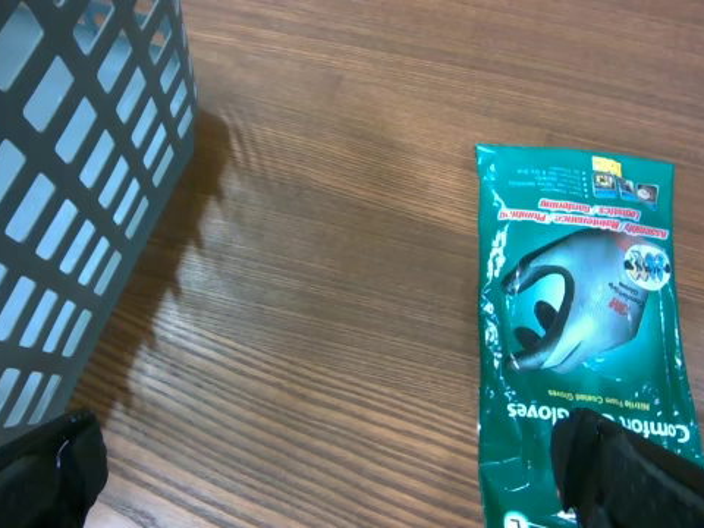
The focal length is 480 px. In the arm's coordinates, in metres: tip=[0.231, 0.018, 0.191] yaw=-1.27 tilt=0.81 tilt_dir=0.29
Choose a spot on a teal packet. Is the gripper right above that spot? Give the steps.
Teal packet: at (577, 302)
Spot straight below the gripper: (328, 438)
Gap right in the picture ≈ 0.155 m
Gap up in the picture ≈ 0.083 m
Picture right, in the arm's axes = (cos(yaw), sin(yaw)) = (cos(-1.27), sin(-1.27)) = (0.296, -0.955)
Picture up, in the arm's axes = (-sin(yaw), cos(yaw)) = (0.955, 0.296)
Move = gap right × picture right + gap up × picture up = 0.155 × (0.296, -0.955) + 0.083 × (0.955, 0.296) = (0.125, -0.123) m
Target = tip + move = (0.231, 0.018) + (0.125, -0.123) = (0.356, -0.105) m
Length of the move = √(0.125² + (-0.123)²) = 0.175 m
Lined up (within 0.02 m)? 0.175 ≥ 0.02, so no
